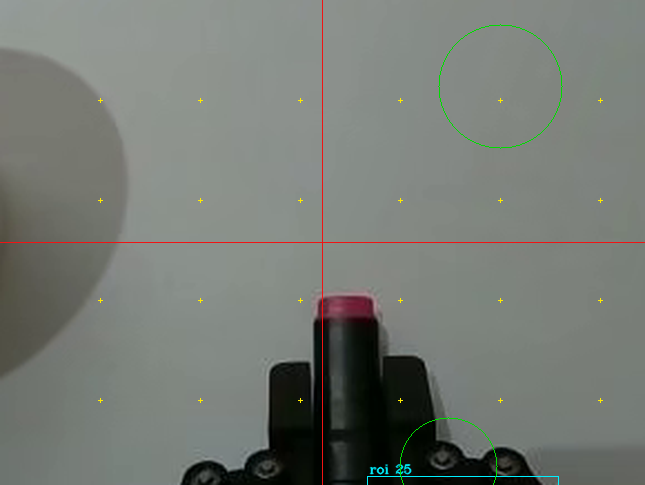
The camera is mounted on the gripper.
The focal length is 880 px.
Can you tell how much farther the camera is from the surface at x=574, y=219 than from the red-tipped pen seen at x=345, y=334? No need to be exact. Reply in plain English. Estimated 2 inches.
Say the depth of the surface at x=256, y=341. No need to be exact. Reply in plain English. Depth: 8 inches.
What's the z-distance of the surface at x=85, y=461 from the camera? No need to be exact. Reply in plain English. The depth is 8 inches.
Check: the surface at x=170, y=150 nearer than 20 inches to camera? Yes
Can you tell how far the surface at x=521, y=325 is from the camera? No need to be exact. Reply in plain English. Close to 8 inches.
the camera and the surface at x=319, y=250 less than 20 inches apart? Yes
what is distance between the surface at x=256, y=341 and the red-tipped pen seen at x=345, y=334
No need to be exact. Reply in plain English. It comes to 2 inches.
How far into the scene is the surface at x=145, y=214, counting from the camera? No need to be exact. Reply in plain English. Close to 8 inches.
